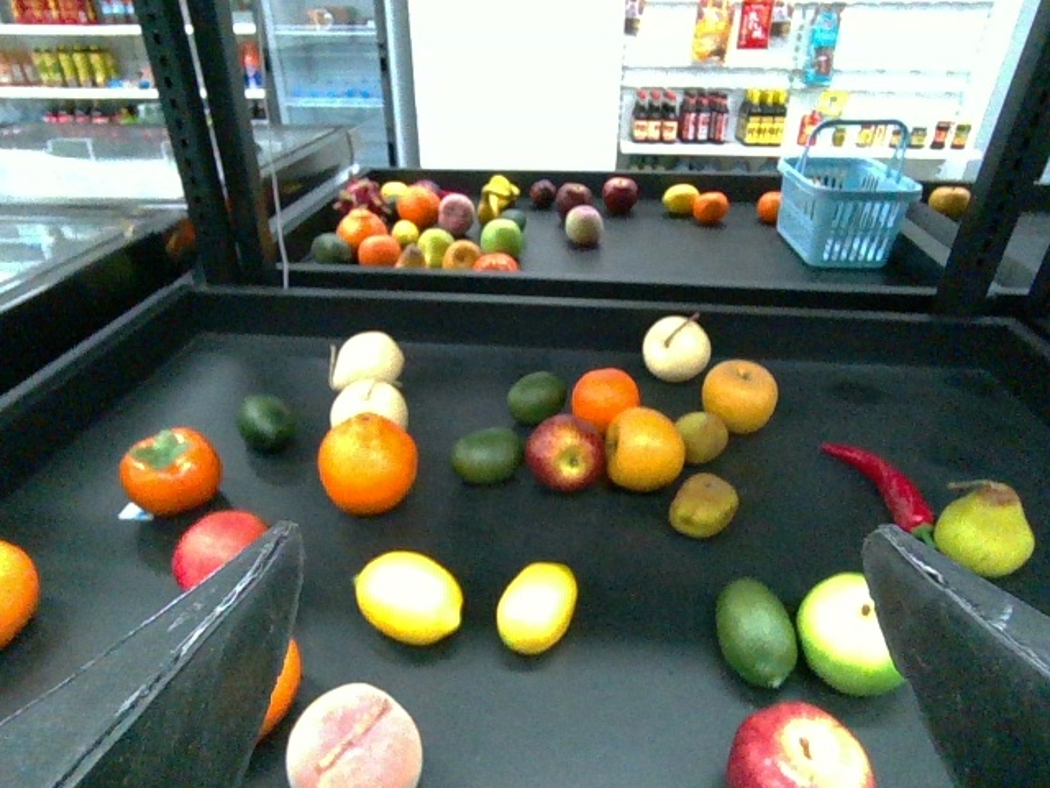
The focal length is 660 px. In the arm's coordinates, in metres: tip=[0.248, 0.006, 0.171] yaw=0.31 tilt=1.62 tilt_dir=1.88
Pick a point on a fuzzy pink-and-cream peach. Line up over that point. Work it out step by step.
Fuzzy pink-and-cream peach: pixel (353, 741)
Where the gripper would land: below the image
Offset right in the image ≈ -0.116 m
Offset up in the image ≈ 0.170 m
Image right, in the arm's axes = (cos(yaw), sin(yaw)) = (cos(0.31), sin(0.31)) = (0.952, 0.305)
Image up, in the arm's axes = (-sin(yaw), cos(yaw)) = (-0.305, 0.952)
Move = offset right × image right + offset up × image up = -0.116 × (0.952, 0.305) + 0.170 × (-0.305, 0.952) = (-0.162, 0.126) m
New position = tip + move = (0.248, 0.006) + (-0.162, 0.126) = (0.086, 0.132) m
Length of the move = √((-0.162)² + 0.126²) = 0.205 m
Already lined up (within 0.02 m)? 0.205 ≥ 0.02, so no
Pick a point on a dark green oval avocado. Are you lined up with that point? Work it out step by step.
Dark green oval avocado: pixel (755, 631)
Where the gripper would land: below the image
Offset right in the image ≈ 0.157 m
Offset up in the image ≈ 0.275 m
Image right, in the arm's axes = (cos(yaw), sin(yaw)) = (cos(0.31), sin(0.31)) = (0.952, 0.305)
Image up, in the arm's axes = (-sin(yaw), cos(yaw)) = (-0.305, 0.952)
Move = offset right × image right + offset up × image up = 0.157 × (0.952, 0.305) + 0.275 × (-0.305, 0.952) = (0.066, 0.310) m
New position = tip + move = (0.248, 0.006) + (0.066, 0.310) = (0.314, 0.316) m
Length of the move = √(0.066² + 0.310²) = 0.317 m
Lined up (within 0.02 m)? 0.317 ≥ 0.02, so no
